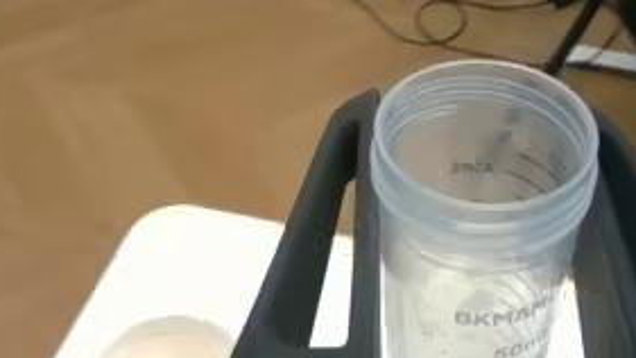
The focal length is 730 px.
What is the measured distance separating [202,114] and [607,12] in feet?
3.524

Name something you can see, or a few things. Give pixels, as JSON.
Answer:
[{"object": "clear tube", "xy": [476, 311]}]

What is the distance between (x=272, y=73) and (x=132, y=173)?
39.6 cm

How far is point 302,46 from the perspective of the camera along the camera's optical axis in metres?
1.744

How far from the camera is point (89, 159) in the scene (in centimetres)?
151.8

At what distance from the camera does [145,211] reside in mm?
1425

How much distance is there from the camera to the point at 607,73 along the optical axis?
167.6 cm

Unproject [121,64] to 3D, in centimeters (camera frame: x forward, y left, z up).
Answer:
(171.3, 43.8, 26.1)

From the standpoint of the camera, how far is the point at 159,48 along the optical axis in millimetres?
1748

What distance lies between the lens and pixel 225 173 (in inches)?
58.26

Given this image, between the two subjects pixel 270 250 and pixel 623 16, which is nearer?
pixel 270 250

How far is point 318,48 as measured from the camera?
173.6 centimetres

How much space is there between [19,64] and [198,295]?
1433 mm

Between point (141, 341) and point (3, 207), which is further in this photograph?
point (3, 207)

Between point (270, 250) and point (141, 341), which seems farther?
point (270, 250)

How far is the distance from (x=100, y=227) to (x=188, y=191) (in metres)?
0.170

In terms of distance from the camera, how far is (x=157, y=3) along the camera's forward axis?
1867mm

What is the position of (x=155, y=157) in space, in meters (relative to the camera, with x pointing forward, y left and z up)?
(1.516, 0.320, 0.045)
